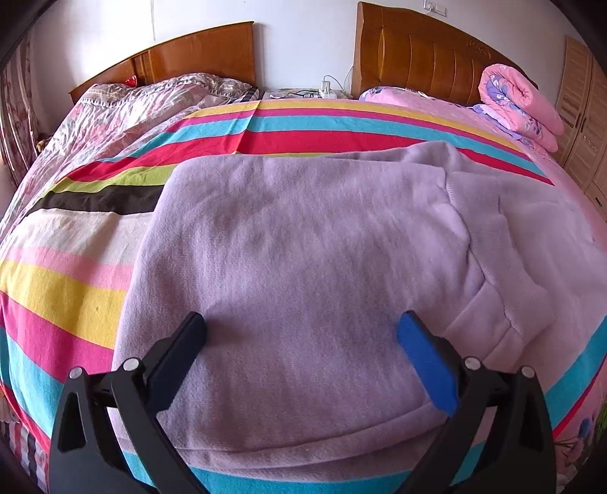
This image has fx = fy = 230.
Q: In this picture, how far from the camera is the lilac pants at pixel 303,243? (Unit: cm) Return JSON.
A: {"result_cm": 13.2}
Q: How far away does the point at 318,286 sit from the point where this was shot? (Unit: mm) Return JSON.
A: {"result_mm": 116}
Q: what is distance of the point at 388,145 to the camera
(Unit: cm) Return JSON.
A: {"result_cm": 27.0}
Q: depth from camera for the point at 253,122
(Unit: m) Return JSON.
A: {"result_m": 0.309}
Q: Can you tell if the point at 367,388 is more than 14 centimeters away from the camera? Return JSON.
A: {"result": false}
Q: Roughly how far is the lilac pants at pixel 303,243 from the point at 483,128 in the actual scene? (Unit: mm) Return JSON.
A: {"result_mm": 1282}
